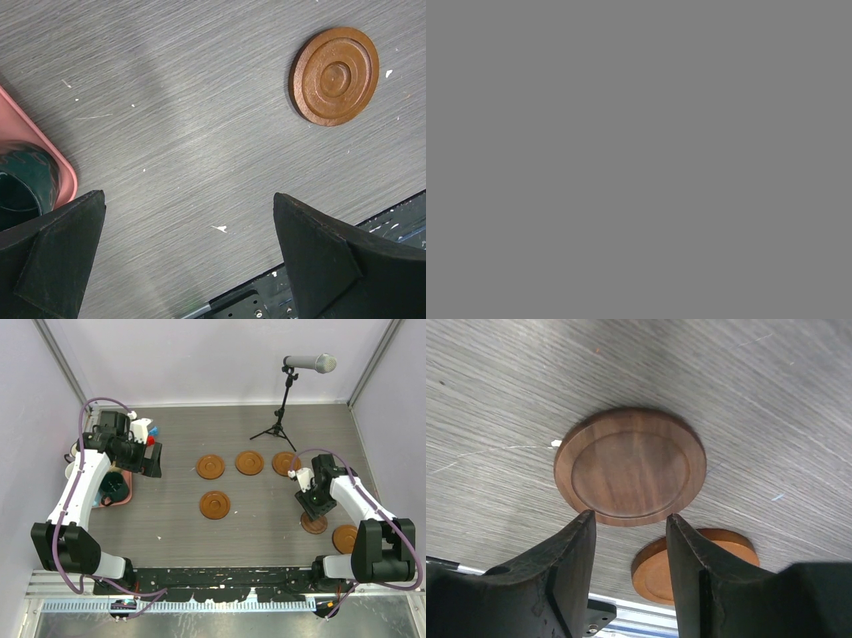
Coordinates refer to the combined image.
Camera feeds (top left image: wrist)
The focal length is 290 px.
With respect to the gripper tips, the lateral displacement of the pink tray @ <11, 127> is eighteen centimetres to the left.
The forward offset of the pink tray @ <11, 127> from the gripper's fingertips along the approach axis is thirteen centimetres.
